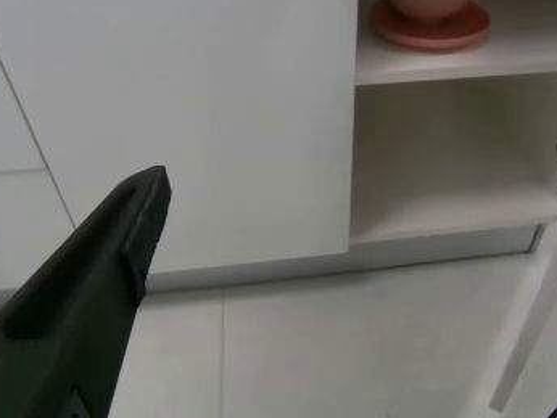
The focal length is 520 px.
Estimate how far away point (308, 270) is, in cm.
91.5
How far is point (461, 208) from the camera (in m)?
0.89
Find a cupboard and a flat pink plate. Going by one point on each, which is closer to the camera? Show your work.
Cupboard: pixel (498, 110), depth ≈ 105.5 cm
Flat pink plate: pixel (430, 32), depth ≈ 71.1 cm
Compare the depths: 71.1 < 105.5
Closer: flat pink plate
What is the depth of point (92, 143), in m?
0.64
